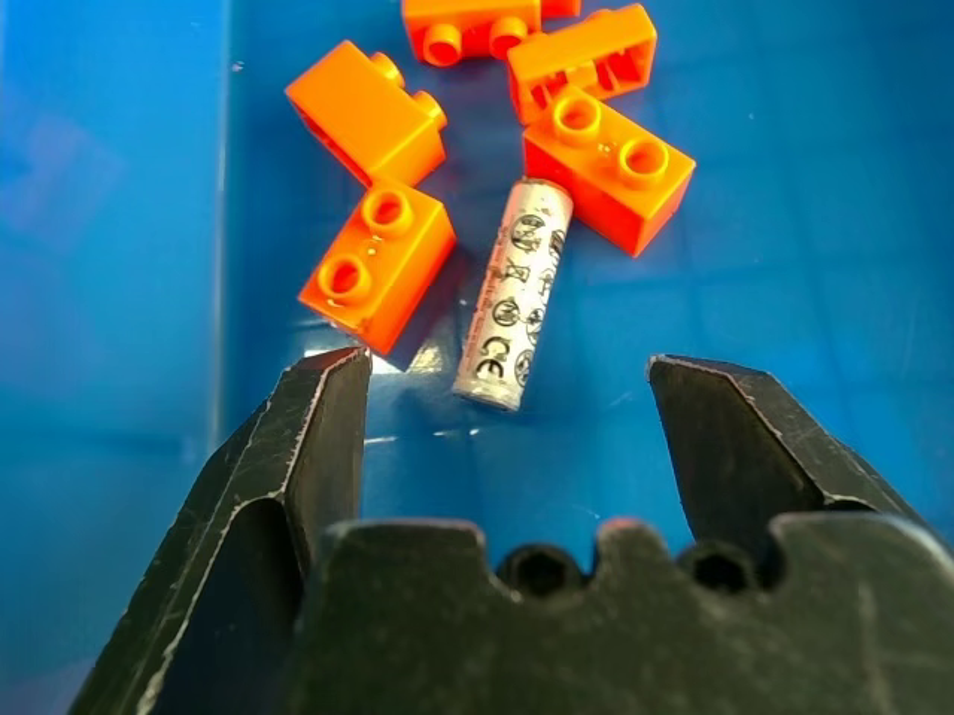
Turning the image 90 degrees counterclockwise, in which half would the orange brick near x=623, y=178 land, top or bottom?
Top.
If the robot was trying to centre the orange brick near x=623, y=178, did its aim overshoot to the left?
Yes.
